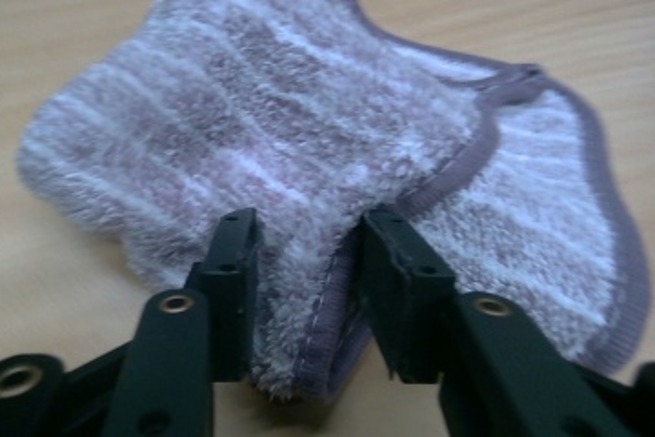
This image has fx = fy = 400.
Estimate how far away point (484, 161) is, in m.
0.125
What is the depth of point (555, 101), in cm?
15.1
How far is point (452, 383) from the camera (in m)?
0.067
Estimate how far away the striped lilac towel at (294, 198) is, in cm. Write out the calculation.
Physical size ≈ 16.5 cm
Edge pixels: (46, 198), (619, 198)
Size in the image = 619 − 46 = 573 px
Distance = focal length × physical size / size in the image = 400 × 16.5 / 573 = 11.5 cm
